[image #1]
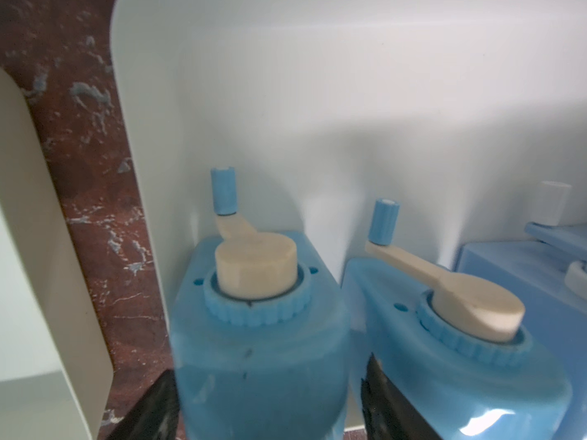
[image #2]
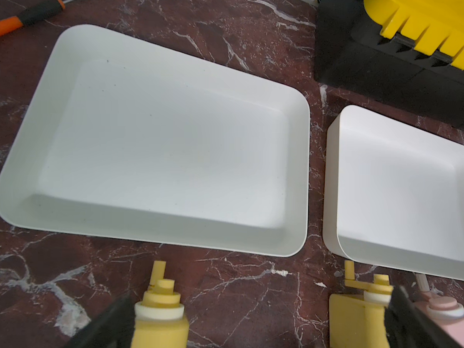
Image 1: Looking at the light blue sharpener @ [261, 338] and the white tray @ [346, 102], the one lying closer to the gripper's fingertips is the light blue sharpener.
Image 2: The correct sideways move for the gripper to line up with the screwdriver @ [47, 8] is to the left.
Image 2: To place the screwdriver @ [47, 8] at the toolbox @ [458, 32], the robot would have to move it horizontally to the right in the image.
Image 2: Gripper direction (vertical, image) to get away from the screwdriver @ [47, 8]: down.
